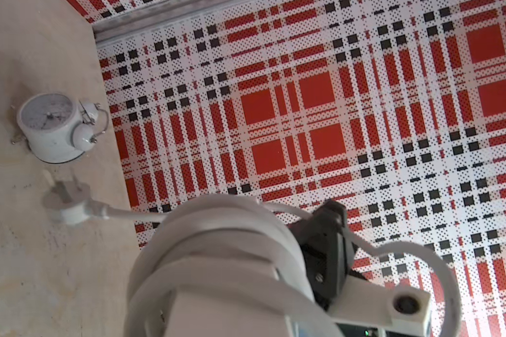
<question>Compared to 200 mm, is the white alarm clock at <55, 120> wider? True or false?</question>
<answer>false</answer>
